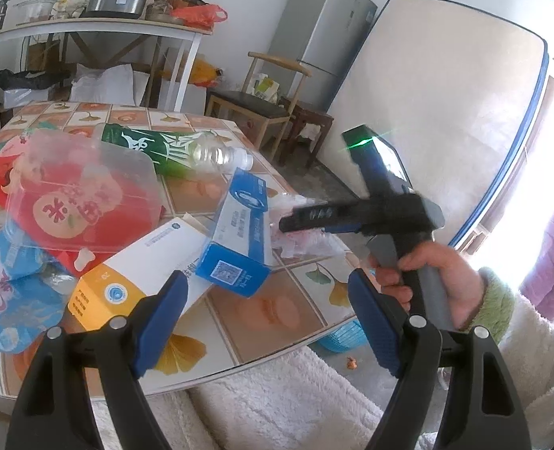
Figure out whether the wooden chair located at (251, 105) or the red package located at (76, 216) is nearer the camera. the red package
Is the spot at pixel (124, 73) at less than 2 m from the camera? yes
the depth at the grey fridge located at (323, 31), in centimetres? about 153.2 cm
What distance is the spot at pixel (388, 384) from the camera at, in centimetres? about 67.9 cm
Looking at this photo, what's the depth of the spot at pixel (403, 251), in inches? about 7.9 in
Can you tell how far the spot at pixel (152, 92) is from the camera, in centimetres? about 143.4 cm
